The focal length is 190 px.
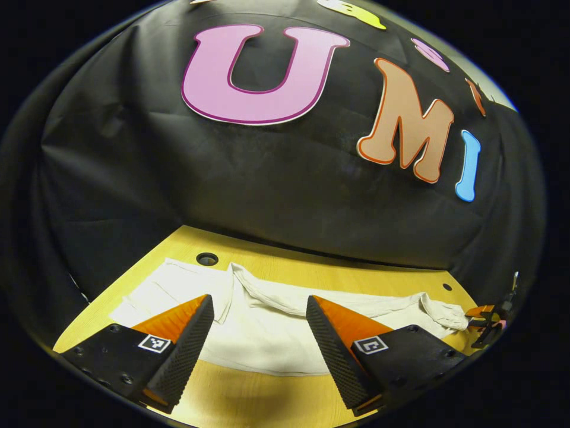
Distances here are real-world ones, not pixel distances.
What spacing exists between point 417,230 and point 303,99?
1.615 ft

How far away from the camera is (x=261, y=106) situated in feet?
0.942

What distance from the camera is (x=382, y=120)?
307 mm

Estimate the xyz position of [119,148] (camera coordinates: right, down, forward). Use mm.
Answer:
(-379, -181, 290)

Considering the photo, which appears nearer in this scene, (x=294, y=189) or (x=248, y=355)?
(x=248, y=355)

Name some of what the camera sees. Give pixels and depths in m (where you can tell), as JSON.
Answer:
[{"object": "white trousers", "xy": [265, 333], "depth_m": 0.253}, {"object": "wooden table", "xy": [265, 392]}]

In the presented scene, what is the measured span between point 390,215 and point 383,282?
0.724 feet

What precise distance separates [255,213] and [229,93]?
0.296 m

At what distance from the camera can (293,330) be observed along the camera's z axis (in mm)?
274

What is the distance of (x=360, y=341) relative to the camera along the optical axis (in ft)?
0.224

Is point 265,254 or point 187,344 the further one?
point 265,254

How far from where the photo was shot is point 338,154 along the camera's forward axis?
0.348 m

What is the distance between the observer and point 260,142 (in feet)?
1.081

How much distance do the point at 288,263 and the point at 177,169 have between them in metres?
0.375

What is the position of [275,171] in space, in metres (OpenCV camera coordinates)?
(-0.018, -0.095, 0.365)

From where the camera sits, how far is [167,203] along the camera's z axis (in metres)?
0.426

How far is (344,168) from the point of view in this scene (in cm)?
36.5

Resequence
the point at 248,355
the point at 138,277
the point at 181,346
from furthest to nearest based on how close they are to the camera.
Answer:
the point at 138,277 → the point at 248,355 → the point at 181,346
